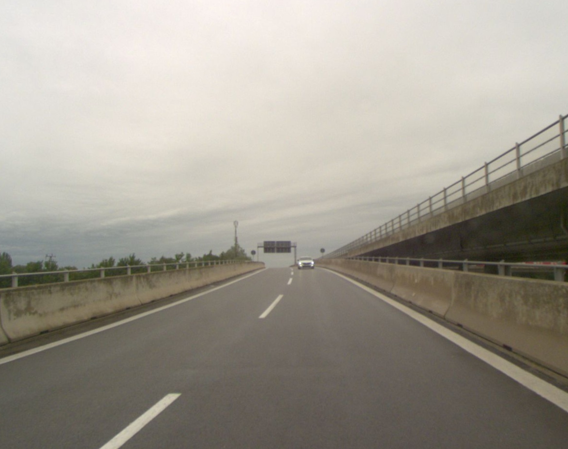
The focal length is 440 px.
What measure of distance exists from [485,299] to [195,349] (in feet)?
17.2

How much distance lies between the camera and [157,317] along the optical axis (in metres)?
12.7

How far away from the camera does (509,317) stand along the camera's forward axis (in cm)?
619

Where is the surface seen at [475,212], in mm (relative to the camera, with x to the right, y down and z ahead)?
(6987, -414, 15524)

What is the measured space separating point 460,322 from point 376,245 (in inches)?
1133

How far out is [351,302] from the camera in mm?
14361

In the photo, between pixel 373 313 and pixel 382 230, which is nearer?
pixel 373 313

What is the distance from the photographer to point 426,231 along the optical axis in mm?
21891

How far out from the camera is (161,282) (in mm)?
16829

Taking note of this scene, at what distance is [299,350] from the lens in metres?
7.58

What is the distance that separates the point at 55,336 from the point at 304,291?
1086 centimetres

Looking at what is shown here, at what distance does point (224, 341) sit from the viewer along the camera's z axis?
28.6 ft

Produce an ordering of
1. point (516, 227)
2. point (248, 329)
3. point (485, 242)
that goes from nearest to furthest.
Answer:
point (248, 329) → point (516, 227) → point (485, 242)

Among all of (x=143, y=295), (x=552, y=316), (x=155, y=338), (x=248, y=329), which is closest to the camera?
(x=552, y=316)

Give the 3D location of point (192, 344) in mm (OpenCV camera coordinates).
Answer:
(-1710, 2314, 8438)

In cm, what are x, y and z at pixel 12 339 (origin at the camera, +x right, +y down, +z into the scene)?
(-511, 223, 866)

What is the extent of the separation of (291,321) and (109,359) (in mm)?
4450

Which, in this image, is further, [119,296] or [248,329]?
[119,296]

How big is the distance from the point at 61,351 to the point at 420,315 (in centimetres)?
791

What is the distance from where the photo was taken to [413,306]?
11543mm

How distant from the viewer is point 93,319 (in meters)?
11.5

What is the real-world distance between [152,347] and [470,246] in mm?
21468

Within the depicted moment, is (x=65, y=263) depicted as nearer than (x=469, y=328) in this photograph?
No
